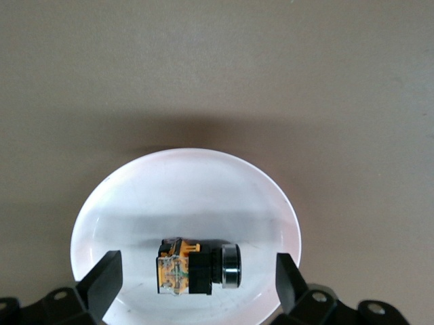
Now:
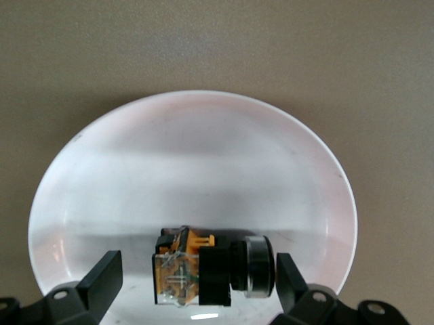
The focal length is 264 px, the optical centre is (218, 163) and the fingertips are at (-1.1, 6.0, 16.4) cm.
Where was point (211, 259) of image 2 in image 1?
[197, 260]
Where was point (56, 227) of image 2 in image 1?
[88, 240]
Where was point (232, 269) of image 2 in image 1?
[212, 267]
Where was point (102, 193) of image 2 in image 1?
[120, 215]
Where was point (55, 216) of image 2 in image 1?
[88, 232]
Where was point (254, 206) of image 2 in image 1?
[229, 223]
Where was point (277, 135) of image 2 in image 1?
[242, 175]
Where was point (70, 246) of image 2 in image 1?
[97, 252]
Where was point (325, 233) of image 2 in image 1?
[280, 242]
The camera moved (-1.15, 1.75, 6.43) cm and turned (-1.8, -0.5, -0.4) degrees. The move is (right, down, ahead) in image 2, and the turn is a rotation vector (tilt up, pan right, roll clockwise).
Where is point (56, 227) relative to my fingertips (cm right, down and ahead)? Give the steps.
In image 1: (88, 240)
Lens distortion: small
With the camera's turn undone = (88, 240) rotated by (1.8, 0.5, 0.4) degrees = (91, 230)
Shift in x = 91 - 56 = 35 px
Pixels from centre = 91 - 218 = -127 px
Depth = (focal length × move right - pixels from centre × move ahead) / shift = (264 × (-1.15) - (-127) × 6.43) / 35 = (-303.6 - (-816.61)) / 35 = 513.01 / 35 = 14.7 cm
Right of the camera ≈ -9.2 cm
Down from the camera ≈ 3.6 cm
Offset = (right, down, depth) - fingertips = (-9.2, 3.6, 14.7) - (-1.1, 6.0, 16.4) = (-8.1, -2.4, -1.7) cm
Between the fingers? no
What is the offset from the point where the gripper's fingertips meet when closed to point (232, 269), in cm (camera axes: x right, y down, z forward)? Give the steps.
In image 1: (212, 267)
Lens distortion: small
With the camera's turn undone = (212, 267) rotated by (1.8, 0.5, 0.4) degrees = (214, 257)
Shift in x = 214 - 232 = -18 px
Pixels from centre = 214 - 218 = -4 px
Depth = (focal length × move right - pixels from centre × move ahead) / shift = (264 × (-1.15) - (-4) × 6.43) / (-18) = (-303.6 - (-25.72)) / (-18) = -277.88 / (-18) = 15.4 cm
Right of the camera = (x - centre x) × depth / focal length = (232 - 218) × 15.4 / 264 = 0.8 cm
Down from the camera = (y - centre y) × depth / focal length = (269 - 163) × 15.4 / 264 = 6.2 cm
Offset = (right, down, depth) - fingertips = (0.8, 6.2, 15.4) - (-1.1, 6.0, 16.4) = (1.9, 0.2, -1.0) cm
Between the fingers? yes
